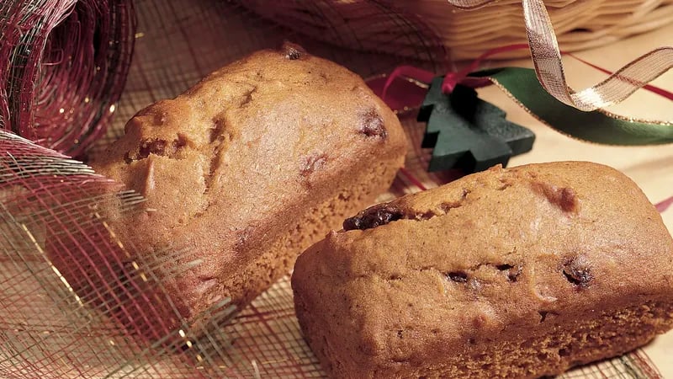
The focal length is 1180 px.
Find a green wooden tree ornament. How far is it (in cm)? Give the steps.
Location: (468, 130)
Endpoints: (419, 111), (527, 152)
Size in the image = √((527 − 419)² + (152 − 111)²) = 116 px
Physical size ≈ 4.8 cm
Depth = focal length × physical size / size in the image = 1180 × 4.8 / 116 = 48.8 cm
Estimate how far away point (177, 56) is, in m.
0.547
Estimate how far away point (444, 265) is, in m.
0.405
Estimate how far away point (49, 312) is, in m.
0.420
